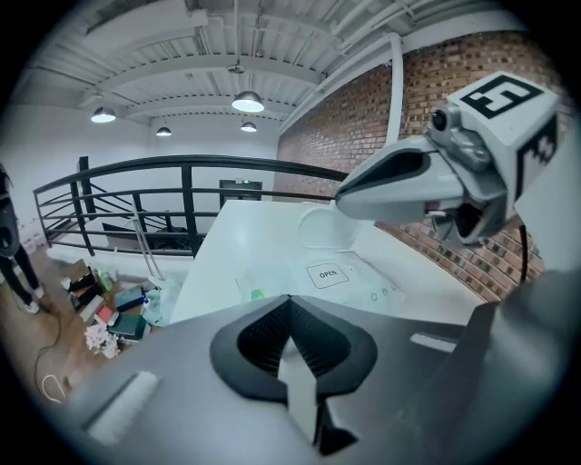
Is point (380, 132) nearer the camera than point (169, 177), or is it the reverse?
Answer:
Point (380, 132).
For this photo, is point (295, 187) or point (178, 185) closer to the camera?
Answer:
Point (295, 187).
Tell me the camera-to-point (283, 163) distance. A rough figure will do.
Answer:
0.9 meters.
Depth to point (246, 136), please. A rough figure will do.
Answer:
5.0 meters.
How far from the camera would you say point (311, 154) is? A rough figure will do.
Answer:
2.6 meters.
